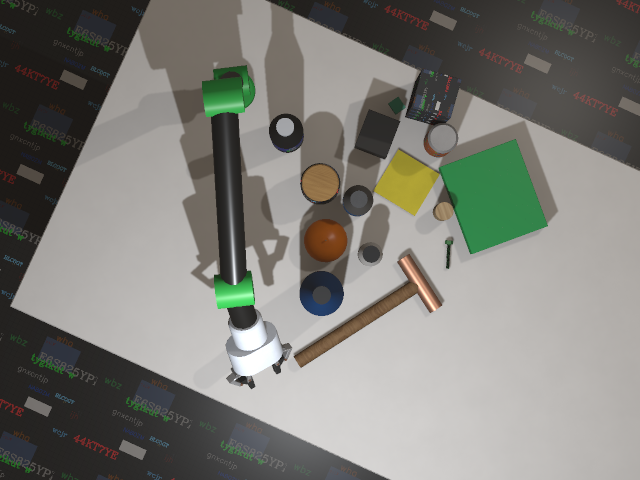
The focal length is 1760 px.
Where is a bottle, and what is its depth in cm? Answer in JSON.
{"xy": [286, 133], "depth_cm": 295.2}
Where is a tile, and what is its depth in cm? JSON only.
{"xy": [406, 182], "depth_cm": 317.7}
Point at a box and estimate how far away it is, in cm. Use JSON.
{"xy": [377, 134], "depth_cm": 311.5}
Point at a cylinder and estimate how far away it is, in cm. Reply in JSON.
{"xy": [443, 211], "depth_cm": 311.1}
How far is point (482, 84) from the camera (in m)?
3.966
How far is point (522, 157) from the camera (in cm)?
314.0
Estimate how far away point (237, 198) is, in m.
2.653
